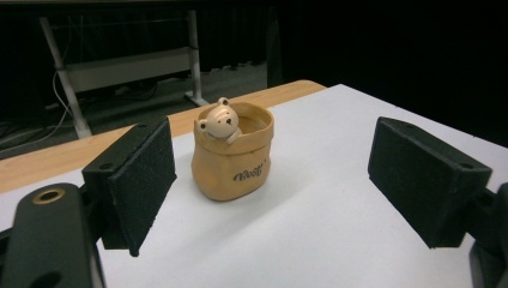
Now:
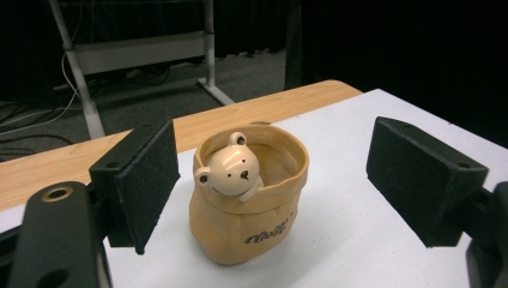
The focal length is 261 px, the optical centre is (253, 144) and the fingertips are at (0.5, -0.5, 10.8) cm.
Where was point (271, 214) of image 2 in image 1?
[249, 156]
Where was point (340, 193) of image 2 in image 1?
[306, 156]
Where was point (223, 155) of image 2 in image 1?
[215, 111]
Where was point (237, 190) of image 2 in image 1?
[225, 132]
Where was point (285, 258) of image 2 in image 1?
[264, 196]
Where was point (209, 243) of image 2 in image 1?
[206, 183]
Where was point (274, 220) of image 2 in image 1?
[252, 162]
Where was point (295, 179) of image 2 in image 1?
[264, 131]
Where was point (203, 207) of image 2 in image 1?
[201, 155]
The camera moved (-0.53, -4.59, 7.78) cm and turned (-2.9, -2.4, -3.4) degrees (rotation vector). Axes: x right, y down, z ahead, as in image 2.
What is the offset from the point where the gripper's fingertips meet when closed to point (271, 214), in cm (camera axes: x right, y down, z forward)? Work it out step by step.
Match in image 1: (249, 156)
Lens distortion: small
Corrected for the turn = (249, 156) rotated by (2.9, 2.4, 3.4) degrees = (260, 143)
Disparity in y = 143 − 214 = -71 px
Pixels from centre = 143 − 144 = -1 px
Depth = (focal length × move down − pixels from centre × move ahead) / disparity = (261 × (-4.59) − (-1) × 7.78) / (-71) = (-1197.99 − (-7.78)) / (-71) = -1190.21 / (-71) = 16.8 cm
Right of the camera = (x − centre x) × depth / focal length = (271 − 253) × 16.8 / 261 = 1.2 cm
Down from the camera = (y − centre y) × depth / focal length = (214 − 144) × 16.8 / 261 = 4.5 cm
From the fingertips = (right, down, depth) − fingertips = (1.2, 4.5, 16.8) − (0.5, -0.5, 10.8) = (0.7, 5.0, 6.0) cm
Would closing now pinch that exact spot? no
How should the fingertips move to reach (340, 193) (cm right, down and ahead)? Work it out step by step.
Match in image 1: (306, 156)
Lens distortion: small
Corrected for the turn = (306, 156) rotated by (2.9, 2.4, 3.4) degrees = (317, 146)
Disparity in y = 146 − 193 = -47 px
Pixels from centre = 146 − 144 = 2 px
Depth = (focal length × move down − pixels from centre × move ahead) / disparity = (261 × (-4.59) − 2 × 7.78) / (-47) = (-1197.99 − 15.56) / (-47) = -1213.55 / (-47) = 25.8 cm
Right of the camera = (x − centre x) × depth / focal length = (340 − 253) × 25.8 / 261 = 8.6 cm
Down from the camera = (y − centre y) × depth / focal length = (193 − 144) × 25.8 / 261 = 4.8 cm
From the fingertips = (right, down, depth) − fingertips = (8.6, 4.8, 25.8) − (0.5, -0.5, 10.8) = (8.1, 5.3, 15.0) cm
Would closing now pinch that exact spot? no
